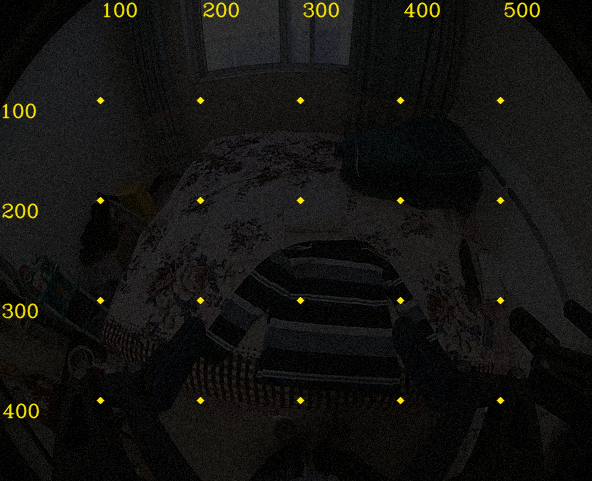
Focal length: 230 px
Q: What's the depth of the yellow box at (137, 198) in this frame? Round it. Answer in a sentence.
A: From the viewpoint of this photo, the yellow box at (137, 198) is 135 cm away.
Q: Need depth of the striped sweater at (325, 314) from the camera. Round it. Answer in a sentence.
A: The camera sees the striped sweater at (325, 314) at a depth of 70 cm.
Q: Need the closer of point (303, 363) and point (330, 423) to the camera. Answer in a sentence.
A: In the depth comparison of point (303, 363) and point (330, 423), the closer one is point (303, 363).
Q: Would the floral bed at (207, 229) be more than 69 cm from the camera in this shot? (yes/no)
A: Yes.
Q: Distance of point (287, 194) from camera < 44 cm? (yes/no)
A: No.
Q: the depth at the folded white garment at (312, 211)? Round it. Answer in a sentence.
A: The distance from the camera to the folded white garment at (312, 211) comes out to 95 cm.
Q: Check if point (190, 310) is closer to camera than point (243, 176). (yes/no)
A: Yes.
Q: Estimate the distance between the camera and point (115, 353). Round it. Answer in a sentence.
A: The distance from the camera to point (115, 353) is 69 cm.
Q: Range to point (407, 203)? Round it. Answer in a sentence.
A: The distance from the camera to point (407, 203) comes out to 101 cm.
